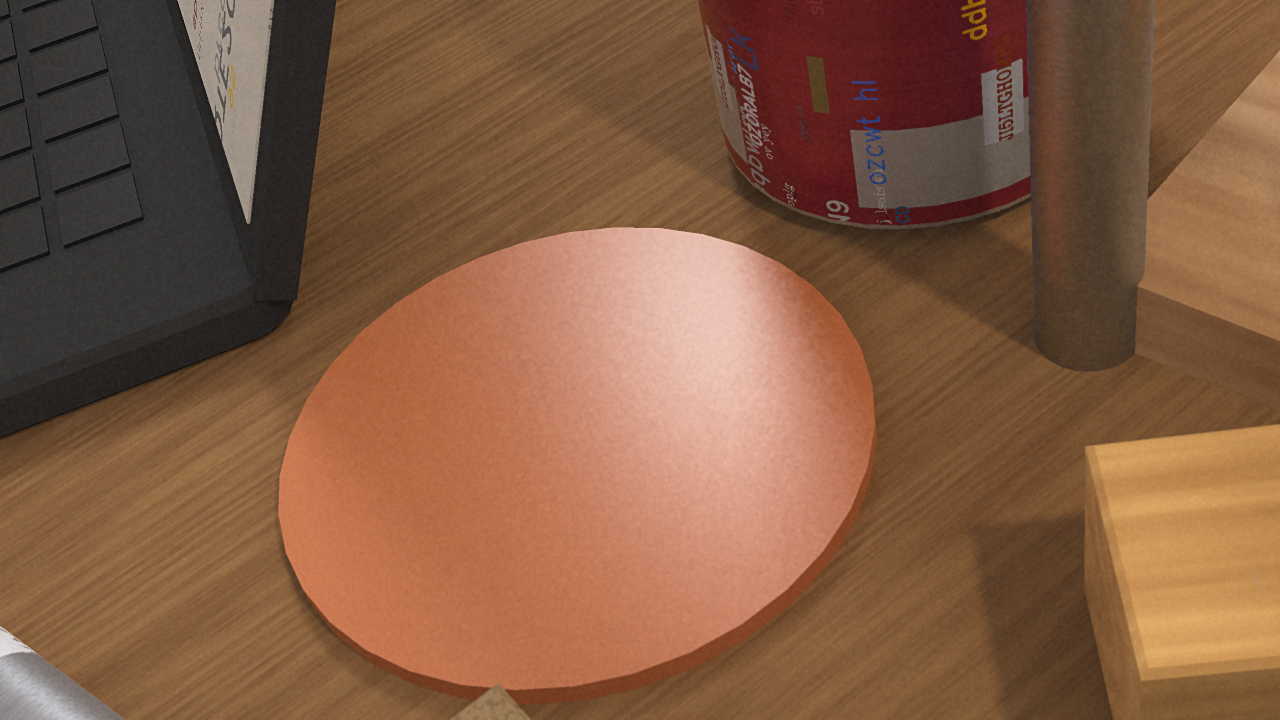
Operator: So how far away from us is the coaster at pixel (578, 465) in this picture?
Robot: 277mm
Operator: Between point (481, 347) and point (582, 31), what's closest to the camera?
Robot: point (481, 347)
Operator: Estimate depth: point (1181, 574).
Robot: 207mm
Operator: From this vantage point, how far off is point (13, 378)?
Robot: 306mm
Operator: Is it more than 100mm from the camera to point (586, 541)? Return a boolean.
Robot: true
Operator: How far from the camera would you say point (543, 43) is?
Robot: 370mm
